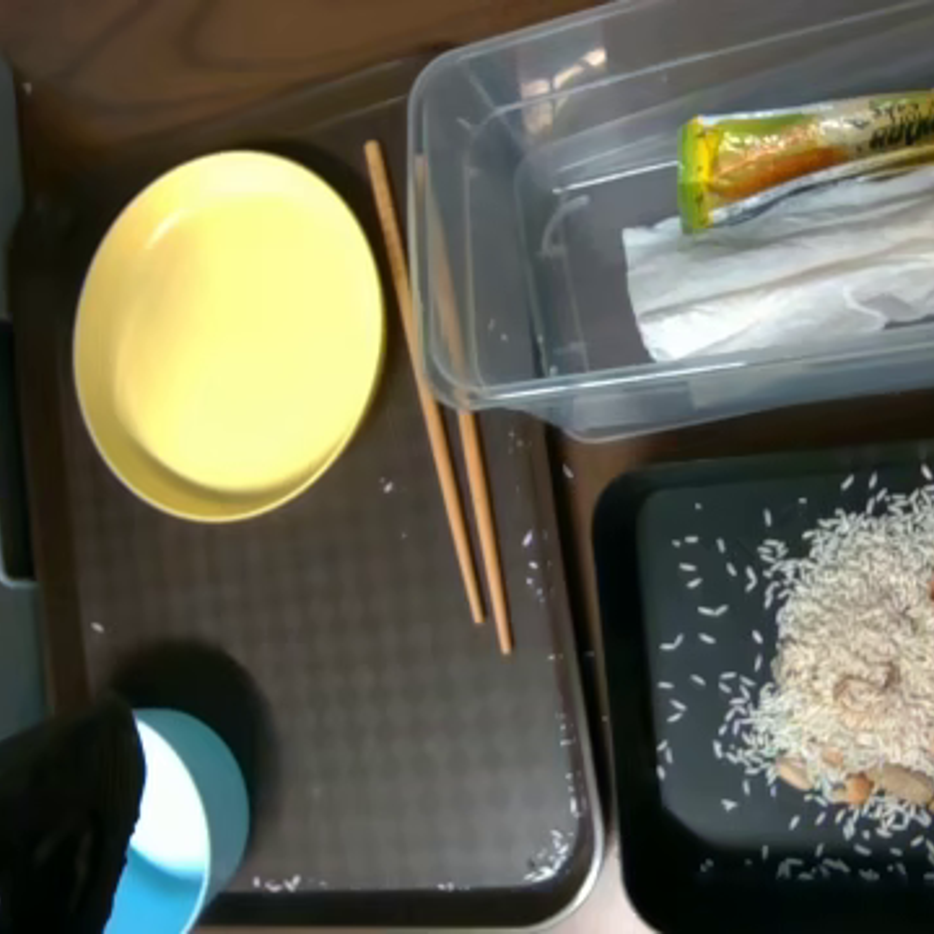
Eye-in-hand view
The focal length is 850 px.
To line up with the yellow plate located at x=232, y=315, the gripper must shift left.
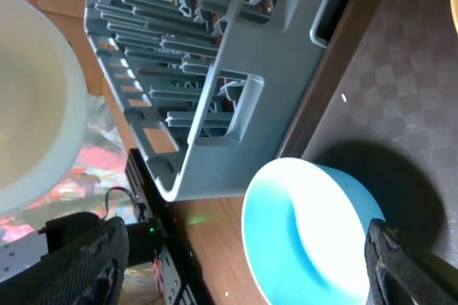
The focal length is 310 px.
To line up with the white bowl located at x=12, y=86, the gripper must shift left.
